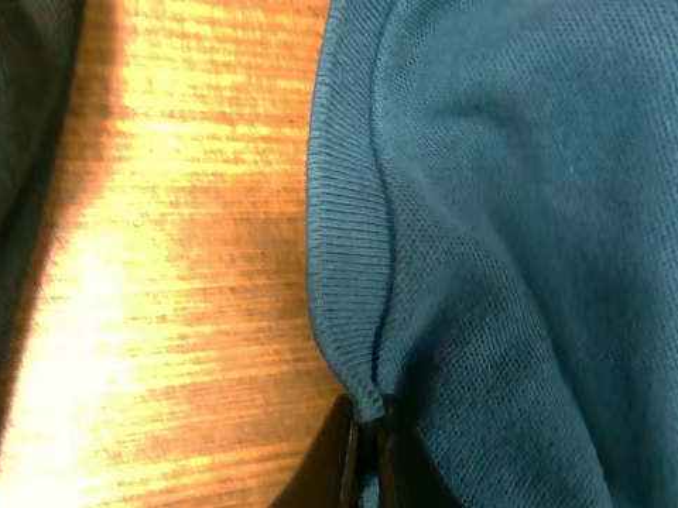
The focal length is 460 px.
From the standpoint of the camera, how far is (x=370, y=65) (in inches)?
3.90

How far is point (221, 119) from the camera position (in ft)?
0.33

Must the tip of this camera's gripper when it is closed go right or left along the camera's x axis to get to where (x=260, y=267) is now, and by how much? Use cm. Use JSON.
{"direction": "left", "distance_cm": 2.3}

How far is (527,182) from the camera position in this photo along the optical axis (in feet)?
0.31

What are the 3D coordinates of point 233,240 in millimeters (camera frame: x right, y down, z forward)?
(-22, -3, 99)

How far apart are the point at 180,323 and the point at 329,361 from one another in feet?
0.10

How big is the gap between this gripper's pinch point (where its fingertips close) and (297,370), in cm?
1.8

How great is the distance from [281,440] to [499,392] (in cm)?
4.7

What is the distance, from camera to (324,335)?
9.3 cm

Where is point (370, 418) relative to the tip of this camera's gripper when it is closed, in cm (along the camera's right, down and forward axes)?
(0.0, -0.3, -0.9)

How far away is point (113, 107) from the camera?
0.10m

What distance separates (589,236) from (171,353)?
88mm

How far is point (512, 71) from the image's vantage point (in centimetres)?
9.1

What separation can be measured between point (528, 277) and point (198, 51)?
0.284 ft

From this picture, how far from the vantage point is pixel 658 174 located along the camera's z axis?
0.08 m

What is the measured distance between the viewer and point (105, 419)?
90mm

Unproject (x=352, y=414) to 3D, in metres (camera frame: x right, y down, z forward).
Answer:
(0.003, 0.029, 0.083)

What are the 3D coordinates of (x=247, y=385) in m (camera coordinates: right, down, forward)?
(-0.019, 0.028, 0.097)

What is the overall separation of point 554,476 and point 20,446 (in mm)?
104

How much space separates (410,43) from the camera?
10.0cm

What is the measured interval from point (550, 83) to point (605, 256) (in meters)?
0.04
